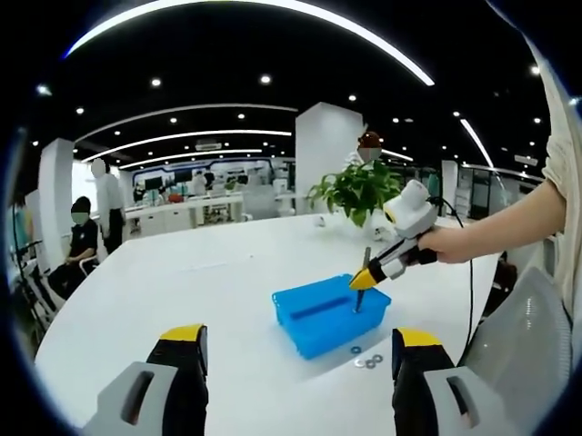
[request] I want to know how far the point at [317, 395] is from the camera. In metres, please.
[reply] 0.17m
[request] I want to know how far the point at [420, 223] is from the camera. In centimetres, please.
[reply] 24cm
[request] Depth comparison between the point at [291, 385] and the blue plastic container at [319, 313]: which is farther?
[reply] the blue plastic container at [319, 313]
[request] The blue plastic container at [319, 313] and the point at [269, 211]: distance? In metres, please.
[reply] 2.08m
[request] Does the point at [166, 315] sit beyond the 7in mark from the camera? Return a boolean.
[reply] true
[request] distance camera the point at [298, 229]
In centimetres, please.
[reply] 94cm
